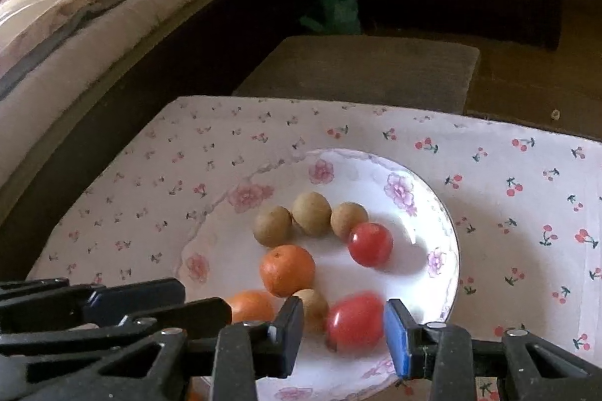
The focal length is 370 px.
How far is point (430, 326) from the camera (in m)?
0.103
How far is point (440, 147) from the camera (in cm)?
29.1
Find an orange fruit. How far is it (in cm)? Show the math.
Pixel: (287, 268)
Edges: (262, 280), (313, 259)
Span in the image = sqrt((313 - 262)^2 + (280 - 259)^2) = 55 px
Real span ≈ 3.4 cm
Depth = focal length * real span / span in the image = 370 * 3.4 / 55 = 22.9 cm
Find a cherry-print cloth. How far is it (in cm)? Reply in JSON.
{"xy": [581, 246], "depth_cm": 21.6}
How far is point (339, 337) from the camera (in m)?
0.191
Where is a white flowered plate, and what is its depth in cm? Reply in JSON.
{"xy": [223, 257], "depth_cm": 25.4}
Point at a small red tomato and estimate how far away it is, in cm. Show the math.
Pixel: (370, 243)
Edges: (349, 238), (391, 250)
Span in the image = sqrt((391 - 349)^2 + (250 - 238)^2) = 44 px
Real span ≈ 2.7 cm
Depth = focal length * real span / span in the image = 370 * 2.7 / 44 = 22.7 cm
